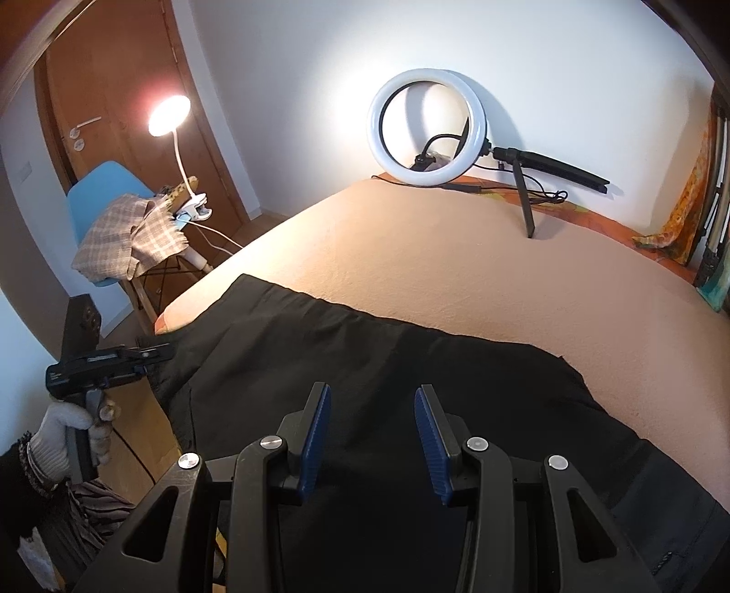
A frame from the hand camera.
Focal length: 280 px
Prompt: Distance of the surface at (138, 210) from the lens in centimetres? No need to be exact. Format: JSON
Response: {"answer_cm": 51}

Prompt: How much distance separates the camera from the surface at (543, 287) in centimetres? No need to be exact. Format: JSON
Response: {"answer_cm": 26}

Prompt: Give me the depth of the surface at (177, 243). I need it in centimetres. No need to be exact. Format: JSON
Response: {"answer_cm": 61}

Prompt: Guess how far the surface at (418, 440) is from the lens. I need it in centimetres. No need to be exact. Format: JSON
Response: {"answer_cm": 18}

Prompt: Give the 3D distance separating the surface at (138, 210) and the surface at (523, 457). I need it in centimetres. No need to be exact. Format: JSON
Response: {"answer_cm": 88}

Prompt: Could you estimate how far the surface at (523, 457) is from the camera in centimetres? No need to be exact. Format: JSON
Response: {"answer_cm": 15}

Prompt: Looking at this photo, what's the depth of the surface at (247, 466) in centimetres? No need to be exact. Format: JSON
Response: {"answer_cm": 6}

